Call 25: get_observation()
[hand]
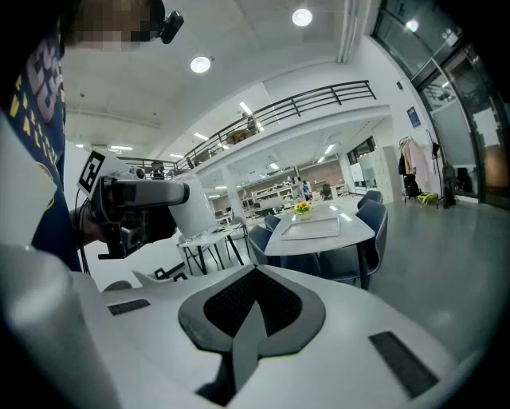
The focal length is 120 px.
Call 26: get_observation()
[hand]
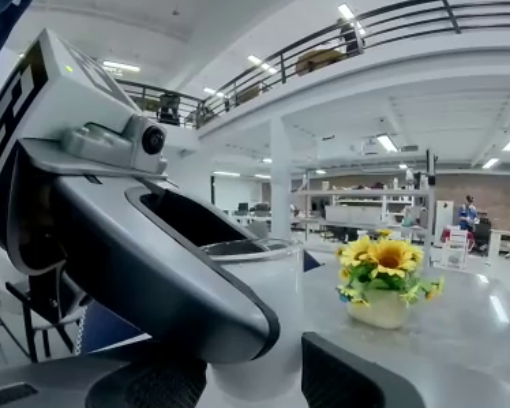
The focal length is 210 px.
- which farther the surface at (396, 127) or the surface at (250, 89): The surface at (250, 89).
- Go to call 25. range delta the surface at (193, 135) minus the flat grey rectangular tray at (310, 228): 5.01 m.
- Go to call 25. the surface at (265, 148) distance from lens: 3.22 m.
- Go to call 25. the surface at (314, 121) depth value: 2.62 m.
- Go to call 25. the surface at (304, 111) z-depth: 2.79 m.
